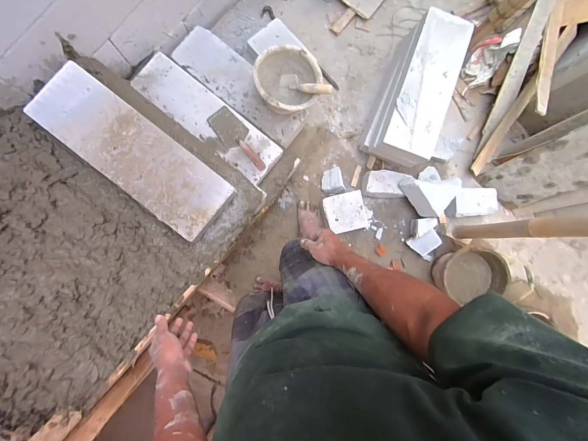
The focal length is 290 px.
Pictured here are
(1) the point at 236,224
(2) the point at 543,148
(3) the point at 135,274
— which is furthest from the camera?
(2) the point at 543,148

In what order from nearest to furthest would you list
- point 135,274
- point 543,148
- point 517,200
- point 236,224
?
point 135,274, point 236,224, point 543,148, point 517,200

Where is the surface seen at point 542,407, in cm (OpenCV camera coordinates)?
(15.9, 12.0, 19.6)

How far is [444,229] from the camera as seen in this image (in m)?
1.53

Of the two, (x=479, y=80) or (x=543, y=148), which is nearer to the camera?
(x=543, y=148)

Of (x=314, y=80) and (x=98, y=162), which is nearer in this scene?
(x=98, y=162)

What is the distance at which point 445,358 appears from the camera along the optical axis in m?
0.31

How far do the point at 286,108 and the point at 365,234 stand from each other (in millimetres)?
731

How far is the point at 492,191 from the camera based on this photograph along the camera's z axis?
57.55 inches

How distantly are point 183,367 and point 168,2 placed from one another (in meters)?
1.27

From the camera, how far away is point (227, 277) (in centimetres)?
139.9

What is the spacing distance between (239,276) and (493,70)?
1682mm

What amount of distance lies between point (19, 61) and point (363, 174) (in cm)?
133.9

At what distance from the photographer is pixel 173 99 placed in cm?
109.1

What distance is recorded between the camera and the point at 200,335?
137.4 cm

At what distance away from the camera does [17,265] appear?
2.120 ft

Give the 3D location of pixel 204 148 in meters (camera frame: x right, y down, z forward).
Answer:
(-0.290, -0.231, 0.913)

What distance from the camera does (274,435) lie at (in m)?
0.31

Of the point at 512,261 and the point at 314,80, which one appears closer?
the point at 314,80

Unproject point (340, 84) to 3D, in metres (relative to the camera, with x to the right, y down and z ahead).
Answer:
(0.236, -0.706, 1.497)

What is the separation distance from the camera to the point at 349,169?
4.829 ft

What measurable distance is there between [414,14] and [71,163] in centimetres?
178.1

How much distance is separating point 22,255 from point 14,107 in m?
0.51
